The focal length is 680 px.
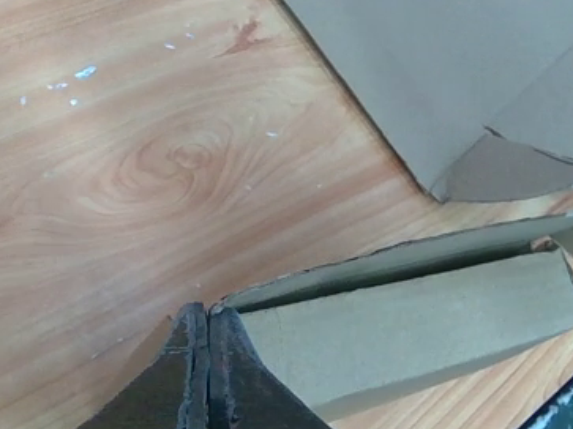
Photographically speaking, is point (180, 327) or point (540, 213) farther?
point (540, 213)

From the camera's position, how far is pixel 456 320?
0.597ft

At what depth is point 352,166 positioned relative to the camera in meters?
0.300

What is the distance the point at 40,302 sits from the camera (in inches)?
8.60

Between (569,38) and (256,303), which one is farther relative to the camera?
(569,38)

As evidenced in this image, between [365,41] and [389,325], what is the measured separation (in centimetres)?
18.3

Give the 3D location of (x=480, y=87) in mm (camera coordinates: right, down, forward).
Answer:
(94, -62, 350)

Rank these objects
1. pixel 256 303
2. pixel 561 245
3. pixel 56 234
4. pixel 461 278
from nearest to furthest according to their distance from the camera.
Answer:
pixel 256 303 < pixel 461 278 < pixel 561 245 < pixel 56 234

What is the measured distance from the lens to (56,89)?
24.3 centimetres

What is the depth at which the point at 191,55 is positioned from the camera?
0.276 m

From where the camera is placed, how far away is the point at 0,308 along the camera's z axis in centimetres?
21.2

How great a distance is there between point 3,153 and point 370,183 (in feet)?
0.500

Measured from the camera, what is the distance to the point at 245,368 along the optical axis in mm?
106

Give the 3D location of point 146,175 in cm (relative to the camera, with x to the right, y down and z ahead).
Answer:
(-5.3, -1.4, 25.1)

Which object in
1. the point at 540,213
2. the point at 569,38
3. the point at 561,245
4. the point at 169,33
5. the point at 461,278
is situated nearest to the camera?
the point at 461,278

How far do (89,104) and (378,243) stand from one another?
0.131m

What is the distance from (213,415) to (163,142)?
18.3cm

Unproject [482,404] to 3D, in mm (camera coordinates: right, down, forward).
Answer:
(82, 81, 296)

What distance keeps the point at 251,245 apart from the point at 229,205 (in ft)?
0.057

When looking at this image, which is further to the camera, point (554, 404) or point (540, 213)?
point (540, 213)

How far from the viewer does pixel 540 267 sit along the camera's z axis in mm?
197

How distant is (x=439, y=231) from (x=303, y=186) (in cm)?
7.0

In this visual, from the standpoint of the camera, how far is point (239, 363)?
0.108m
